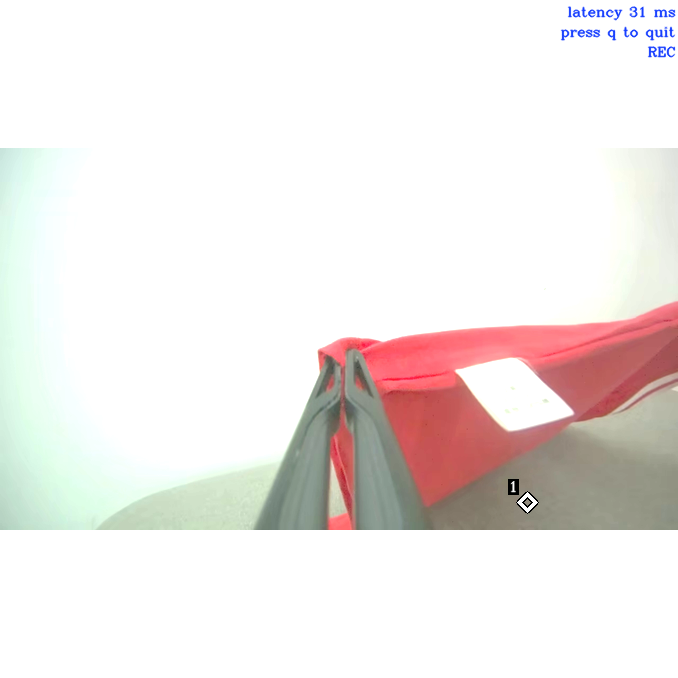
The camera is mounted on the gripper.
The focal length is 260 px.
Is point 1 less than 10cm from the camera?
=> no
